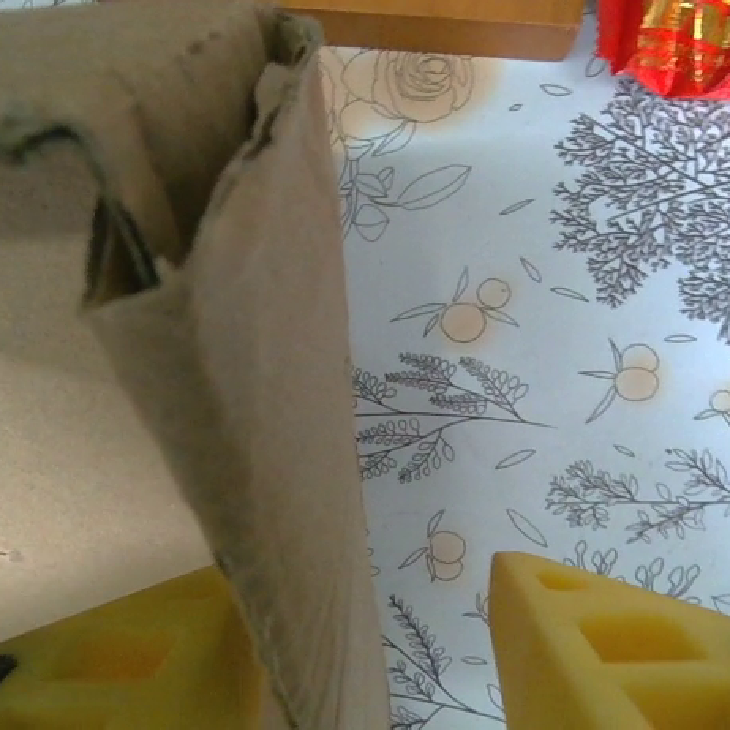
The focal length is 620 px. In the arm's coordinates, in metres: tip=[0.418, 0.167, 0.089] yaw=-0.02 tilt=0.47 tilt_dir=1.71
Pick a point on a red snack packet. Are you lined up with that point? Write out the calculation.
Red snack packet: at (672, 33)
Where the gripper would land: (398, 490)
Error right in the picture ≈ 0.068 m
Error up in the picture ≈ 0.111 m
Picture right, in the arm's axes = (cos(yaw), sin(yaw)) = (cos(-0.02), sin(-0.02)) = (1.000, -0.020)
Picture up, in the arm's axes = (-sin(yaw), cos(yaw)) = (0.020, 1.000)
Move = error right × picture right + error up × picture up = 0.068 × (1.000, -0.020) + 0.111 × (0.020, 1.000) = (0.070, 0.110) m
Goal = tip + move = (0.418, 0.167) + (0.070, 0.110) = (0.488, 0.277) m
Distance to move = √(0.070² + 0.110²) = 0.130 m
Lined up (within 0.02 m)? 0.130 ≥ 0.02, so no
